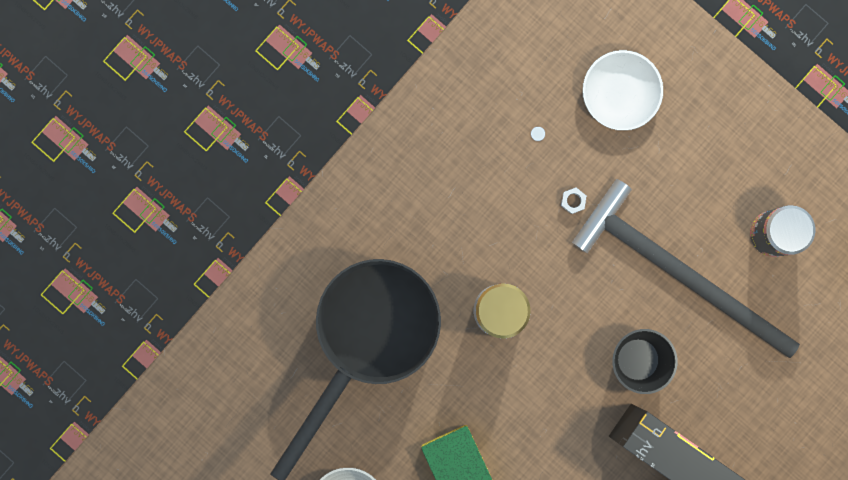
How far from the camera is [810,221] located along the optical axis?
225.8 cm

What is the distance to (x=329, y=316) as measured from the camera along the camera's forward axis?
2372 mm

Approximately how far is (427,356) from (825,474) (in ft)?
1.94

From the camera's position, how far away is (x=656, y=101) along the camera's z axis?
7.755 feet

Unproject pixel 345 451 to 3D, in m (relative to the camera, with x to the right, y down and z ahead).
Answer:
(-0.111, 0.298, 2.368)

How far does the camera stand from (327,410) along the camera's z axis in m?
2.27

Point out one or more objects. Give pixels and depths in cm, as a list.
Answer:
- can [782,231]: 225.8 cm

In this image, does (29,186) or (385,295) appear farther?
(29,186)

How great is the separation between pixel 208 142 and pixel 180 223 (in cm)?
15.7

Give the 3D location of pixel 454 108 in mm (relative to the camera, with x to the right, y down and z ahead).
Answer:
(43, -187, 2387)

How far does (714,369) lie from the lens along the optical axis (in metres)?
2.37

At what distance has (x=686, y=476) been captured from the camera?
2194 mm

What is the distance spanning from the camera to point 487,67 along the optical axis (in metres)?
2.39

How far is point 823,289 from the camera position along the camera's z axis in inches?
93.58

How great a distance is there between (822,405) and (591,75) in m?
0.57

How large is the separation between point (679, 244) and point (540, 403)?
299mm

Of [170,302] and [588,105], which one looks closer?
[588,105]
